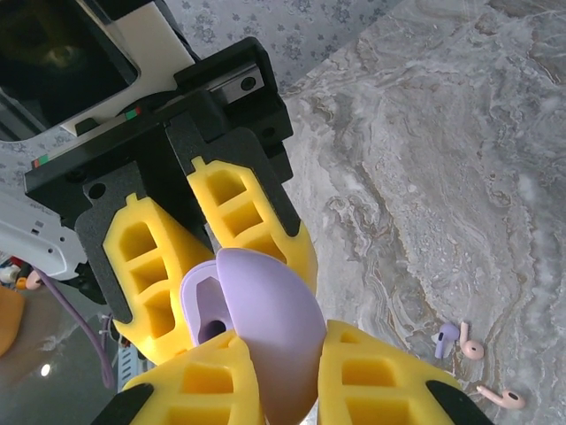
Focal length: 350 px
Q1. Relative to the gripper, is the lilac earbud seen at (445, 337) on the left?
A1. Nope

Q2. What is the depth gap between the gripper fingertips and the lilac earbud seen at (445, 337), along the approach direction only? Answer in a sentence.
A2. In the pointing direction, the distance still to close between the jaws and the lilac earbud seen at (445, 337) is 163 millimetres.

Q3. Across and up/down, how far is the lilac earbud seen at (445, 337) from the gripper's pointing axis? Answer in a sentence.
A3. The sideways and vertical offset from the gripper's axis to the lilac earbud seen at (445, 337) is 146 millimetres right and 163 millimetres down.

